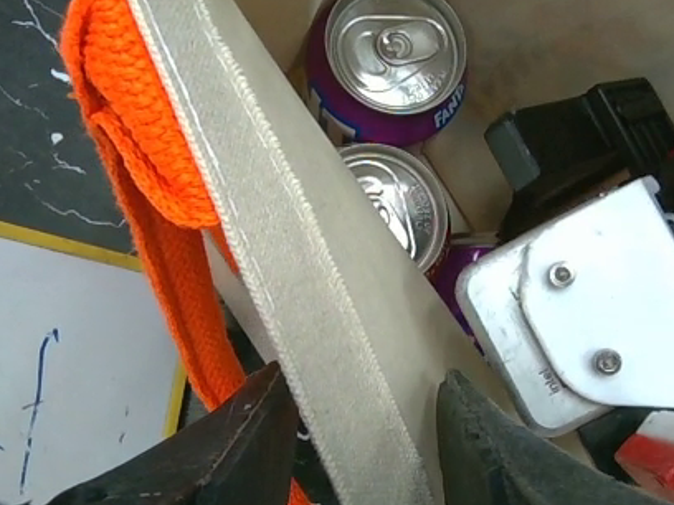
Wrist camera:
1. Is it the case that pixel x=258, y=266 is closer to the camera than pixel x=410, y=208? Reply YES or NO.
YES
2. Length of the straight line joining pixel x=40, y=15 and pixel x=303, y=45? Answer in a sentence.
distance from pixel x=40, y=15 to pixel x=303, y=45 is roughly 17.2 cm
3. I need to know: is pixel x=303, y=225 nearer the camera than pixel x=40, y=15 is? Reply YES or NO.
YES
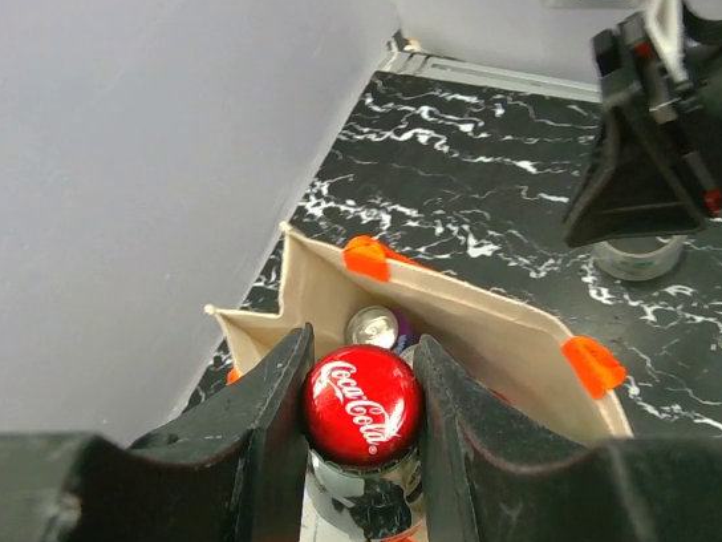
4. Is it the case that pixel x=130, y=461 is closer to the camera than pixel x=490, y=100? Reply YES or NO.
YES
5. Length of the straight line joining pixel x=169, y=100 and pixel x=130, y=461? Answer in a sentence.
distance from pixel x=169, y=100 to pixel x=130, y=461 is roughly 61.4 cm
6. I need to know: is pixel x=313, y=55 nearer the camera than pixel x=416, y=47 is? Reply YES or NO.
YES
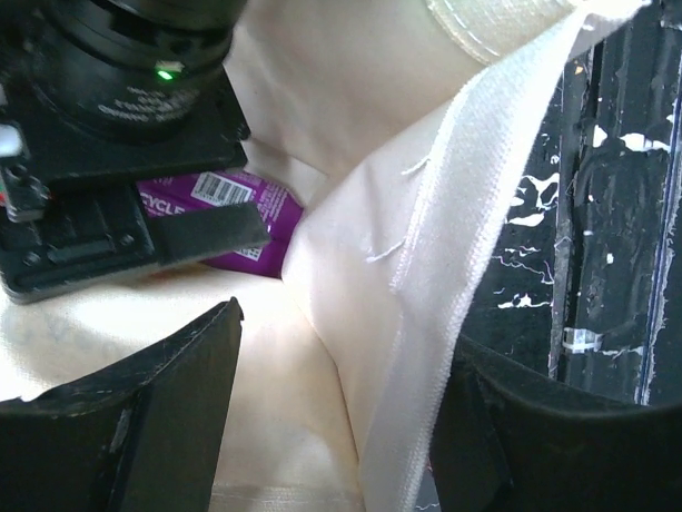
7. Is it the case that pixel x=197, y=134 is closer to the camera than pixel x=104, y=509? Reply YES or NO.
NO
8. Length of the straight line joining pixel x=197, y=134 and pixel x=260, y=311? Answer in a sentence.
distance from pixel x=197, y=134 to pixel x=260, y=311 is roughly 8.3 cm
9. I need to know: is pixel x=260, y=311 nearer the camera than pixel x=157, y=141 is? Reply YES or NO.
NO
